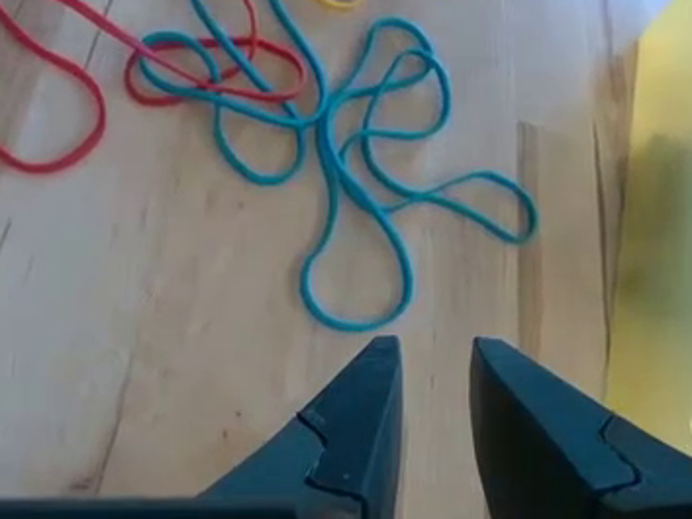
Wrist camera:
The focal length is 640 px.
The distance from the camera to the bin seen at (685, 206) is 24cm.
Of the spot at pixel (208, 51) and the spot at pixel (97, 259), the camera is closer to the spot at pixel (97, 259).
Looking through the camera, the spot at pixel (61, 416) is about 17cm away.
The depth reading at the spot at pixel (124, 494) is 17cm.
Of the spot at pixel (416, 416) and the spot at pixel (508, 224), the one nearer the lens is the spot at pixel (416, 416).
